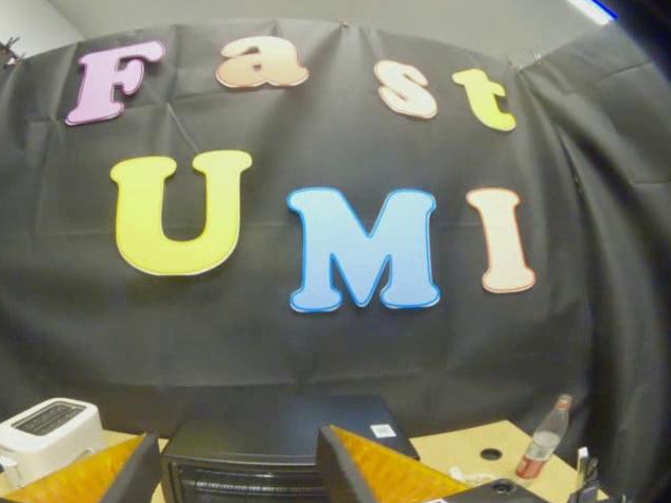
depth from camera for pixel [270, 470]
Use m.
about 0.339 metres
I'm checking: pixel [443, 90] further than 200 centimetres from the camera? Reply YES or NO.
NO
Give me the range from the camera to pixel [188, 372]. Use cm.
about 65.4 centimetres
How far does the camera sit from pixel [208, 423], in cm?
about 43.8 centimetres
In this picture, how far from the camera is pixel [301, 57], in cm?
about 81.2 centimetres
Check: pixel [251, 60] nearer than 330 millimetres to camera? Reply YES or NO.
NO
